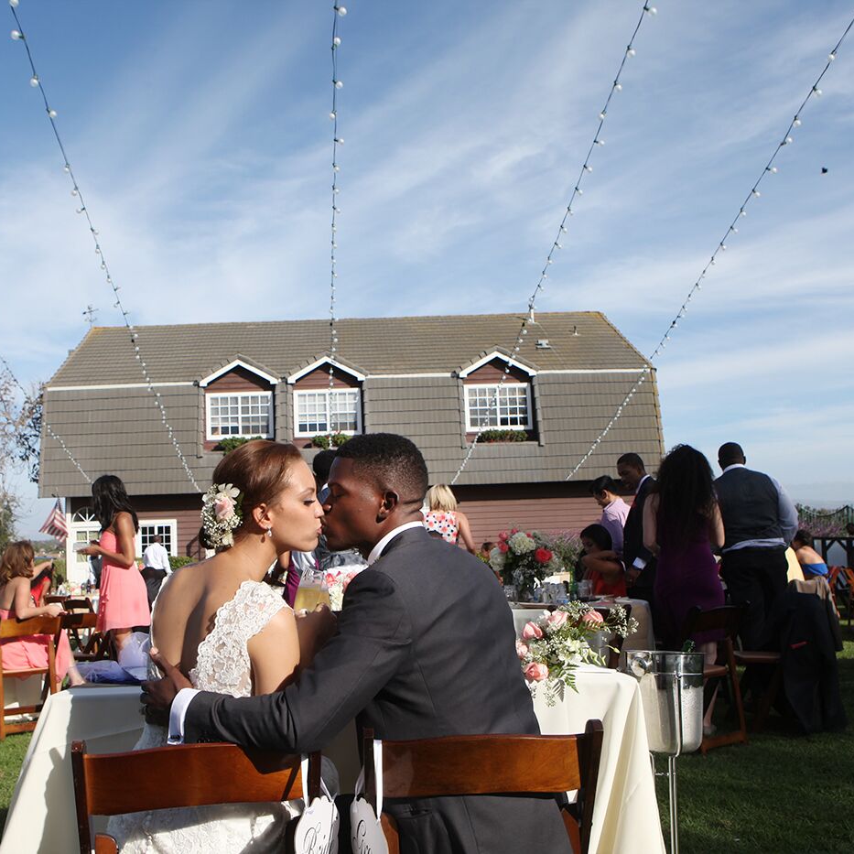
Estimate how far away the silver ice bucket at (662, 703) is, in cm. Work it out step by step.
Edge pixels: (664, 650), (665, 756)
Actual size ~ 37.6 cm
Apparent size = sqrt((665 - 664)**2 + (756 - 650)**2) = 106 px
Focal length ~ 950 px
Depth = focal length * actual size / apparent size = 950 * 37.6 / 106 = 337.0 cm
